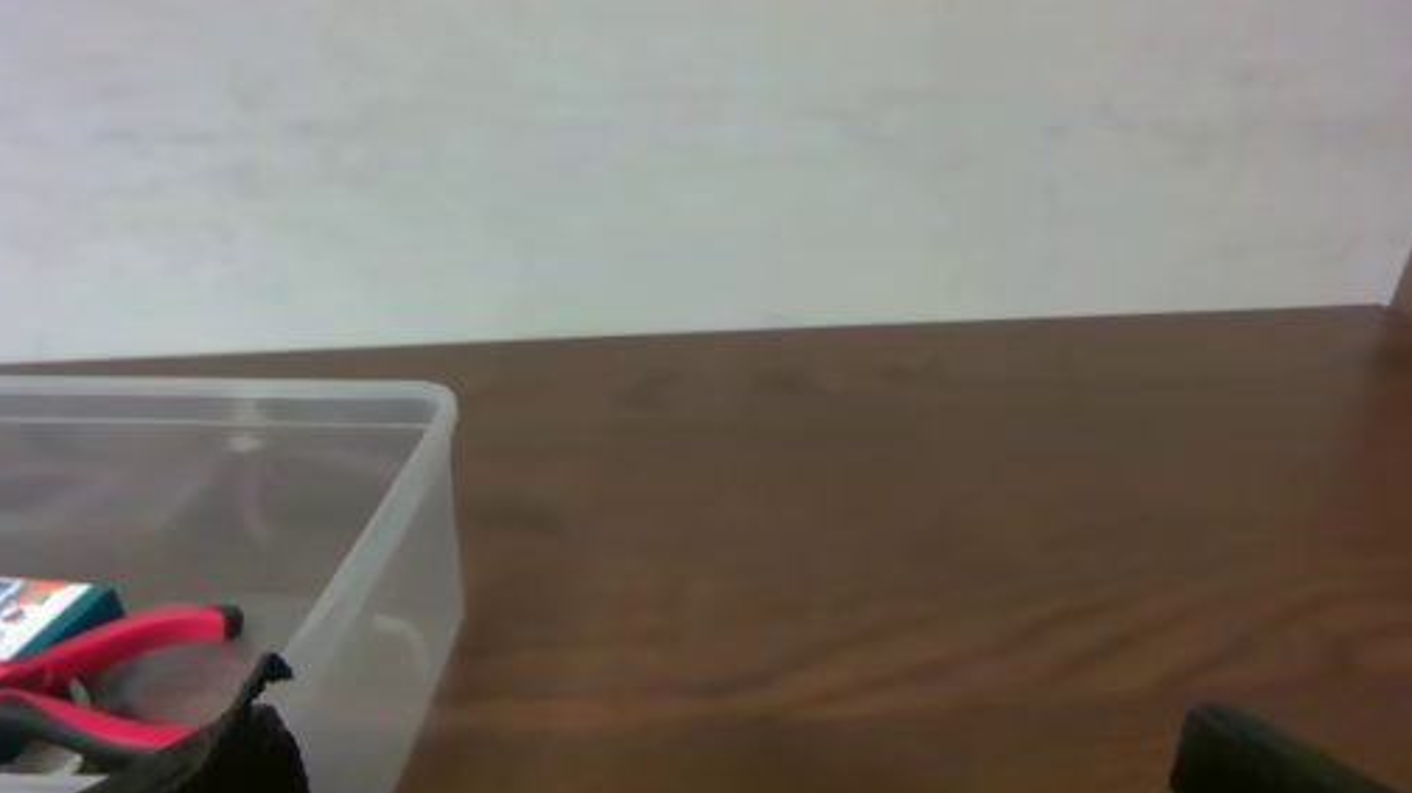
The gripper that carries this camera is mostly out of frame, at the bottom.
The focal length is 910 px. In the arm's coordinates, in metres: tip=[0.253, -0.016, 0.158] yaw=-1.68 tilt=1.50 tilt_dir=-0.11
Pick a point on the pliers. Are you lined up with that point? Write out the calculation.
Pliers: at (4, 701)
Where the gripper would land if lowered straight down: below the picture
Error right in the picture: about -0.242 m
Error up in the picture: about 0.149 m
Picture right, in the arm's axes = (cos(yaw), sin(yaw)) = (cos(-1.68), sin(-1.68)) = (-0.109, -0.994)
Picture up, in the arm's axes = (-sin(yaw), cos(yaw)) = (0.994, -0.109)
Move = error right * picture right + error up * picture up = -0.242 * (-0.109, -0.994) + 0.149 * (0.994, -0.109) = (0.174, 0.224) m
Goal = tip + move = (0.253, -0.016) + (0.174, 0.224) = (0.427, 0.208) m
Length of the move = sqrt(0.174^2 + 0.224^2) = 0.284 m
Lined up (within 0.02 m)? 0.284 >= 0.02, so no
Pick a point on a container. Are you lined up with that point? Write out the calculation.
Container: at (247, 494)
Where the gripper would land if lowered straight down: below the picture
Error right in the picture: about -0.204 m
Error up in the picture: about 0.249 m
Picture right, in the arm's axes = (cos(yaw), sin(yaw)) = (cos(-1.68), sin(-1.68)) = (-0.109, -0.994)
Picture up, in the arm's axes = (-sin(yaw), cos(yaw)) = (0.994, -0.109)
Move = error right * picture right + error up * picture up = -0.204 * (-0.109, -0.994) + 0.249 * (0.994, -0.109) = (0.270, 0.176) m
Goal = tip + move = (0.253, -0.016) + (0.270, 0.176) = (0.523, 0.160) m
Length of the move = sqrt(0.270^2 + 0.176^2) = 0.322 m
Lined up (within 0.02 m)? 0.322 >= 0.02, so no
